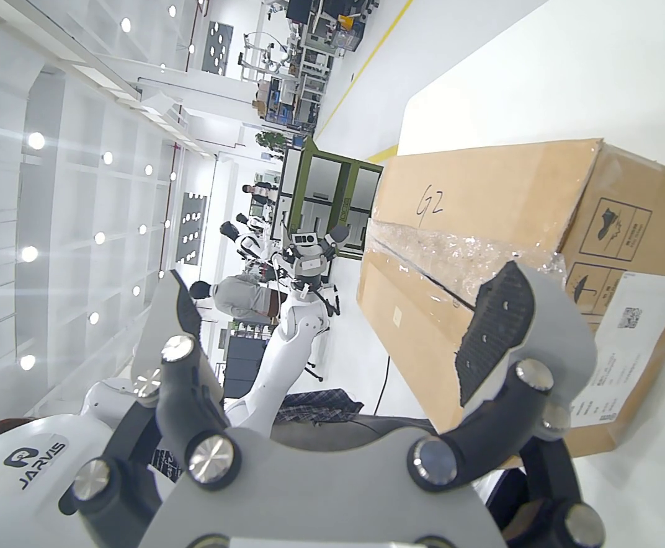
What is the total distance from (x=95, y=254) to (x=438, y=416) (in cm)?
640.9

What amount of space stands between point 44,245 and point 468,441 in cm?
594.3

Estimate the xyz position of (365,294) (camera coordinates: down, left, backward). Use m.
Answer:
(0.032, -0.047, -0.472)

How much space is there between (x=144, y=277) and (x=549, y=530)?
7.51m

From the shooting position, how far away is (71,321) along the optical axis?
186.22 inches

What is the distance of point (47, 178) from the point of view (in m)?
4.08

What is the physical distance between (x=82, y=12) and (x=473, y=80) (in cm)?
605.4

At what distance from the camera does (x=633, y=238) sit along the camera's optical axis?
16.5 cm

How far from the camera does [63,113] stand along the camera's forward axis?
13.562 feet

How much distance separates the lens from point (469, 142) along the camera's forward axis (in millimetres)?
498

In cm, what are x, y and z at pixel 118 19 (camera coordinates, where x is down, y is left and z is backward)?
(-414.6, 352.5, -431.8)

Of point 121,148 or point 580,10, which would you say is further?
point 121,148

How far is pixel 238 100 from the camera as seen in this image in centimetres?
563.1

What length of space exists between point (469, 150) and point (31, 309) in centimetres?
588.0

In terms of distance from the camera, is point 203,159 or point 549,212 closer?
point 549,212

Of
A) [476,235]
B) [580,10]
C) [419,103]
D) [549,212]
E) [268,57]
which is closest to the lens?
[549,212]

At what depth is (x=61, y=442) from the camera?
37.4 cm

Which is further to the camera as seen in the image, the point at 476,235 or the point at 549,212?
the point at 476,235

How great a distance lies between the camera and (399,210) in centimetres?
37.2

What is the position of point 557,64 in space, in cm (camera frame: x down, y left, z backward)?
(-26.2, -28.2, -33.0)

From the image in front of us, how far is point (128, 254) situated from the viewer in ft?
19.02

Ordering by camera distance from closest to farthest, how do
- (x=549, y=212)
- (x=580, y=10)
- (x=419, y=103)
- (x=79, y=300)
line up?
1. (x=549, y=212)
2. (x=580, y=10)
3. (x=419, y=103)
4. (x=79, y=300)

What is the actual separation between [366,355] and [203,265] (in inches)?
220.76
